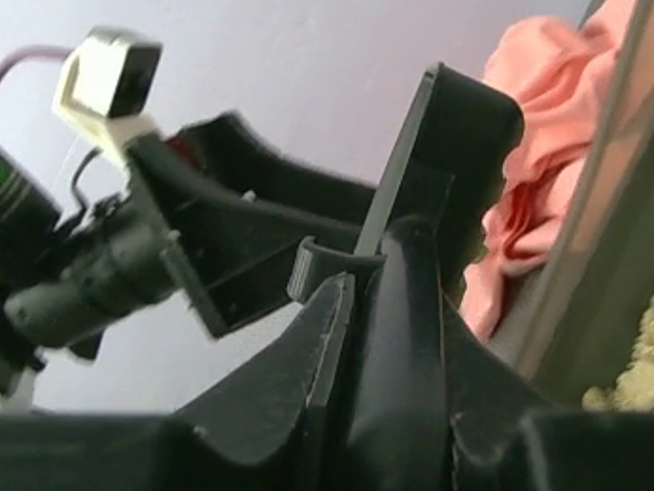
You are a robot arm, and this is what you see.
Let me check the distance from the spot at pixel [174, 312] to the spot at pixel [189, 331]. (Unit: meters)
approx 0.028m
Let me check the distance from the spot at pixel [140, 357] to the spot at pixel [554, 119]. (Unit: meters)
approx 0.546m
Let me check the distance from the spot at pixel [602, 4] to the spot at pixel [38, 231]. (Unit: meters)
approx 0.561m
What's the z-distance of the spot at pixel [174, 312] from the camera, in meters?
Estimated at 0.864m.
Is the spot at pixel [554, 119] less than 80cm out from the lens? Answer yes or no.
yes
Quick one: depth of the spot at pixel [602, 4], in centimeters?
Close to 69.5cm.
